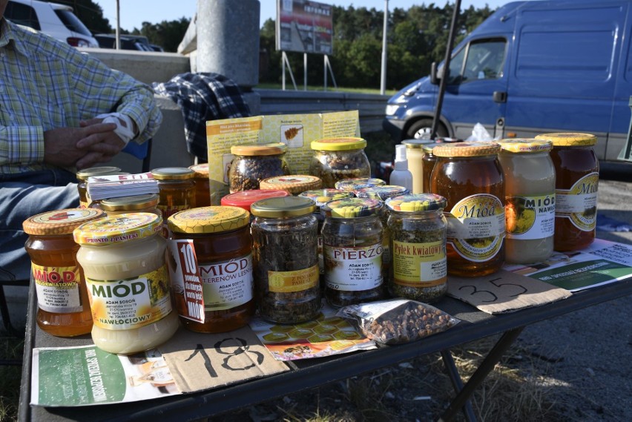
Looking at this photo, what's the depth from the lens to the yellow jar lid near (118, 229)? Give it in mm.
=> 662 mm
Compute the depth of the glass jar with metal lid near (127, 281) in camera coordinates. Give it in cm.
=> 66.4 cm
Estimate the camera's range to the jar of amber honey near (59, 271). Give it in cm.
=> 71.3 cm
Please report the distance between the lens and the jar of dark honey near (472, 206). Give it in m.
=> 0.800 m
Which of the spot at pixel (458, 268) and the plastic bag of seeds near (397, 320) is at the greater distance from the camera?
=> the spot at pixel (458, 268)
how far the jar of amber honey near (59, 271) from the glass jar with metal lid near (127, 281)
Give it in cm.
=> 9.4 cm
